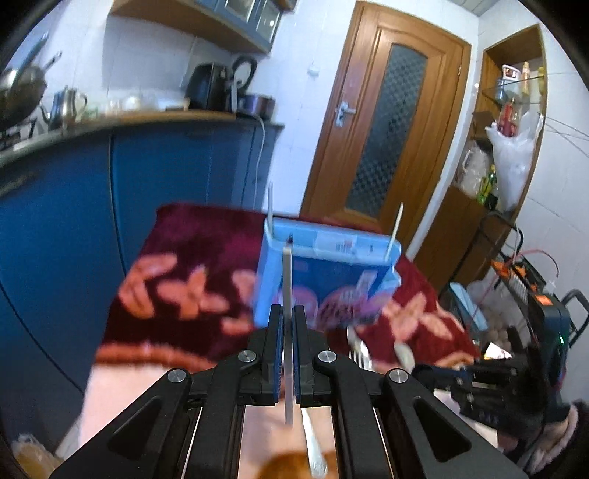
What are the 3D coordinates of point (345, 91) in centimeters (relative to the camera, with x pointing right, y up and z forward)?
(36.1, 102.8, 116.2)

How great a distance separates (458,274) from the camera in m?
0.719

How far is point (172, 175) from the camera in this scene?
650mm

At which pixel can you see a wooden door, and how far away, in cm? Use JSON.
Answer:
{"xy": [383, 122], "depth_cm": 120.4}

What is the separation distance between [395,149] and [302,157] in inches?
25.32

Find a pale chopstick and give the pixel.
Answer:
(287, 280)

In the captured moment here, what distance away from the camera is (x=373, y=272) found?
0.240 meters

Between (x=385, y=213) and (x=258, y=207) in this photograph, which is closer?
(x=385, y=213)

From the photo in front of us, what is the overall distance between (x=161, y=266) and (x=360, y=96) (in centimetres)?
147.3

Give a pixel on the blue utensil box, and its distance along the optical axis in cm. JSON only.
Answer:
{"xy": [324, 273], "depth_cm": 23.0}

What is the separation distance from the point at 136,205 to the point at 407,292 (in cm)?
72.5

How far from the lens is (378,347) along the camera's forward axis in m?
0.275

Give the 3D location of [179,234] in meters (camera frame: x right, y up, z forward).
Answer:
(-0.205, 0.033, 0.386)

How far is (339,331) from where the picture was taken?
0.289 metres

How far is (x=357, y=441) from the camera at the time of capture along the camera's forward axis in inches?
1.63

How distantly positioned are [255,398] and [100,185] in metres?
0.588

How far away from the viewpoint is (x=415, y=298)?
39.9 cm

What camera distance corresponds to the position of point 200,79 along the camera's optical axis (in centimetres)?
83.6

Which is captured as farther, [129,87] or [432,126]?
[432,126]

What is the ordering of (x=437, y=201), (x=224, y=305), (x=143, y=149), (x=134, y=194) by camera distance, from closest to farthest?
(x=224, y=305), (x=143, y=149), (x=134, y=194), (x=437, y=201)
